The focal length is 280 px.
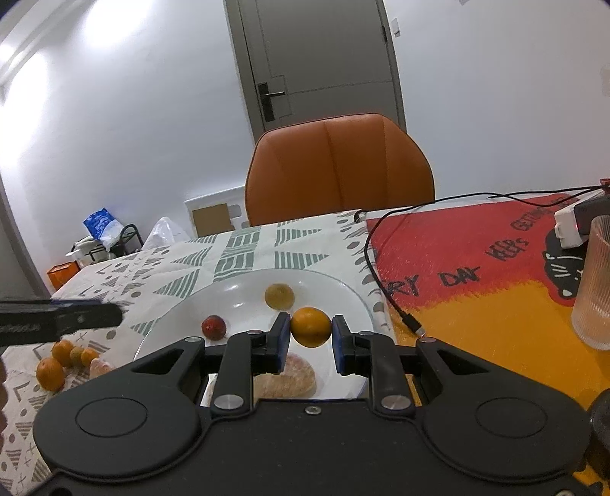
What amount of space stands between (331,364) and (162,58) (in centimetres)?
192.1

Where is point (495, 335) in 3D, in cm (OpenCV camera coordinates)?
(16.5, 7.6, 21.3)

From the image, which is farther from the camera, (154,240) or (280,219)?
(154,240)

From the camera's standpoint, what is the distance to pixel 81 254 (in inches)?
65.25

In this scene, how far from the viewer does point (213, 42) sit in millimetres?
1269

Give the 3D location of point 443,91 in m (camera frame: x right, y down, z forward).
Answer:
(0.547, -0.673, 0.968)

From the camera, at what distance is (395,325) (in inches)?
9.89

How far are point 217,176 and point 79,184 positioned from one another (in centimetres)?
121.3

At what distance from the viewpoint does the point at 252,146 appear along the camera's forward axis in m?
1.588

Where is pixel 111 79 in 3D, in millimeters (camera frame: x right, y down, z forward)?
(-1356, -1164, 1285)

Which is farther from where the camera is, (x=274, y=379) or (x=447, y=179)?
(x=447, y=179)

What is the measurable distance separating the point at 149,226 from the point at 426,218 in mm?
1915

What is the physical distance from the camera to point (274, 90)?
1.433m

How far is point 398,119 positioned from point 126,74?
1.788 meters

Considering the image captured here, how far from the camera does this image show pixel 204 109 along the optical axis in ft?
4.801

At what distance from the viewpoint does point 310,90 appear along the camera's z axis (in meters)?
1.441

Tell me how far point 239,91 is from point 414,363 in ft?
5.636

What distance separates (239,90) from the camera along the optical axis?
142.5 cm

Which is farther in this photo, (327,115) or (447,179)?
(327,115)

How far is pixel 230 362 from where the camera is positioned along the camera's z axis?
74 millimetres

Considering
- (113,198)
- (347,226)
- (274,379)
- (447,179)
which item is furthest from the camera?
(113,198)

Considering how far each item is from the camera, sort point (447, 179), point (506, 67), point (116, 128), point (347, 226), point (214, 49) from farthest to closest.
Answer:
point (116, 128), point (214, 49), point (447, 179), point (506, 67), point (347, 226)

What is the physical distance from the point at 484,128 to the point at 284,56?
1.161 m
